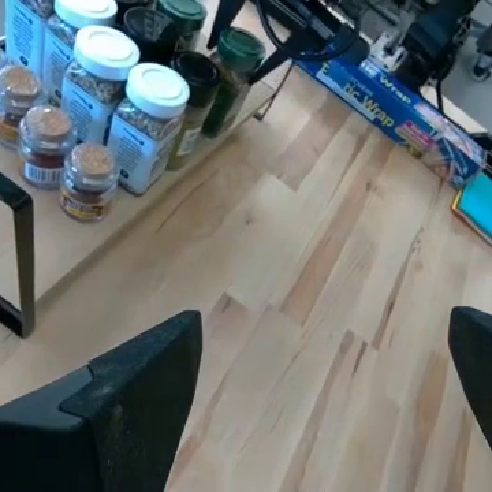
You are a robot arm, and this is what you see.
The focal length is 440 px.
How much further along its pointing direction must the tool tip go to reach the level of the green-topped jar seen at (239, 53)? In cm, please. 32.9 centimeters
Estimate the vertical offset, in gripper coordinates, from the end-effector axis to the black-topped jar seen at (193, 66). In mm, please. Up: 73 millimeters
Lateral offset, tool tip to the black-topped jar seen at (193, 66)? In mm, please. Left: 82 millimeters
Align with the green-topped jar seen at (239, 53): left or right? Left
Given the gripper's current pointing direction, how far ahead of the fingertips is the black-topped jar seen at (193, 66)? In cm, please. 29.4 centimeters
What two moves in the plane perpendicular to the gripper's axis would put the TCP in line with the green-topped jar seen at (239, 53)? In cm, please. Left: 4.7 centimeters; up: 8.5 centimeters
